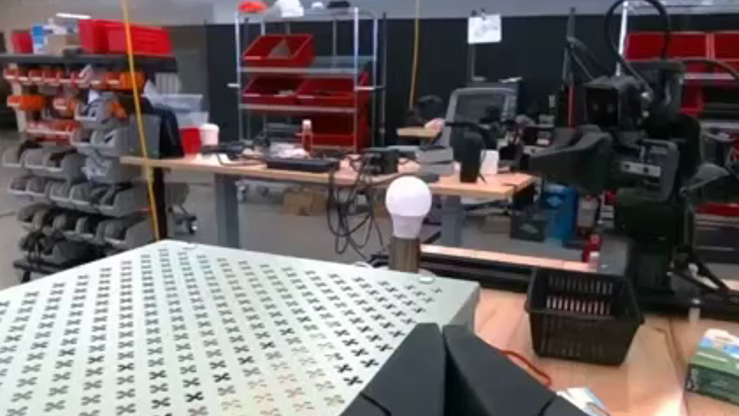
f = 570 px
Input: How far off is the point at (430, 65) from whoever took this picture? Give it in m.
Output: Roughly 4.82 metres.
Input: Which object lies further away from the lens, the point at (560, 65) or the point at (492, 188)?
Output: The point at (560, 65).
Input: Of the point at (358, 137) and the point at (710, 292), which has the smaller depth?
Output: The point at (710, 292).
